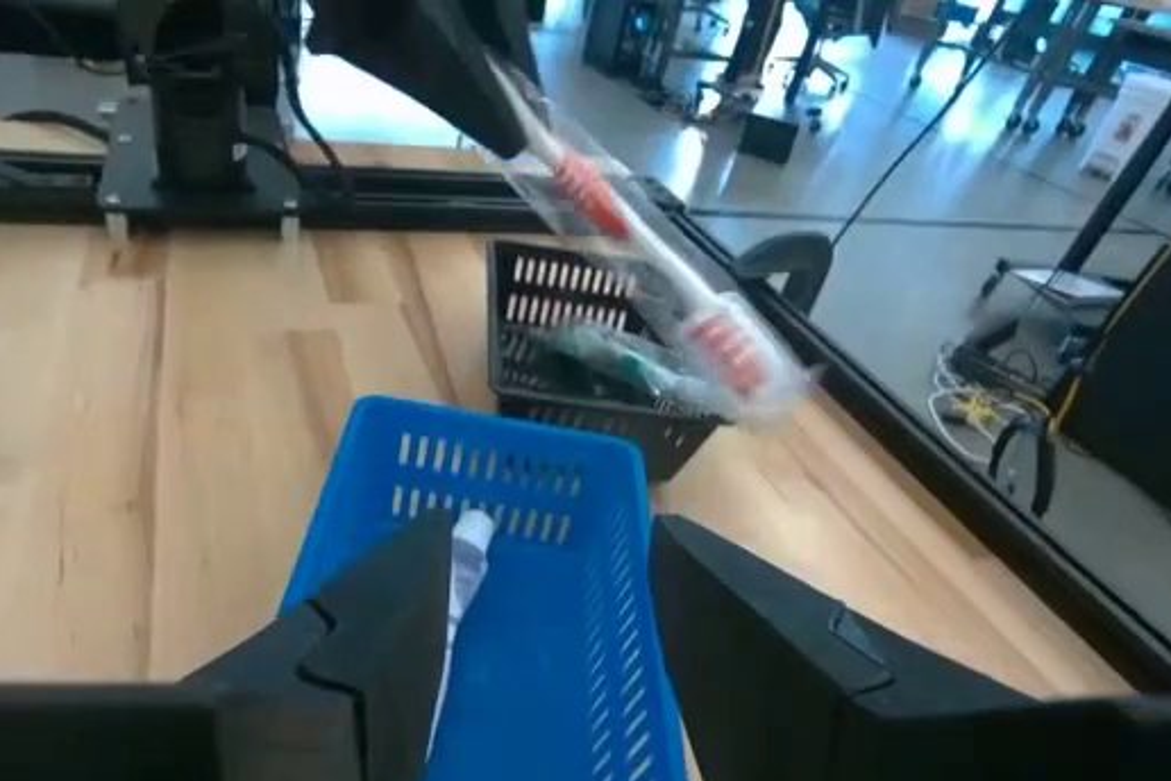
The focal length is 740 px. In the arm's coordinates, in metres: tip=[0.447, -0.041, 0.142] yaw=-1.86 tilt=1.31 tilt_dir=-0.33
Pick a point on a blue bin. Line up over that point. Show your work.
Blue bin: at (525, 577)
Going straight down, the gripper lands: below the image
Gap right in the image ≈ 0.024 m
Gap up in the image ≈ 0.125 m
Image right, in the arm's axes = (cos(yaw), sin(yaw)) = (cos(-1.86), sin(-1.86)) = (-0.285, -0.958)
Image up, in the arm's axes = (-sin(yaw), cos(yaw)) = (0.958, -0.285)
Move = gap right × image right + gap up × image up = 0.024 × (-0.285, -0.958) + 0.125 × (0.958, -0.285) = (0.113, -0.059) m
Target = tip + move = (0.447, -0.041) + (0.113, -0.059) = (0.560, -0.100) m
Length of the move = √(0.113² + (-0.059)²) = 0.127 m
Lined up already (within 0.02 m)? 0.127 ≥ 0.02, so no
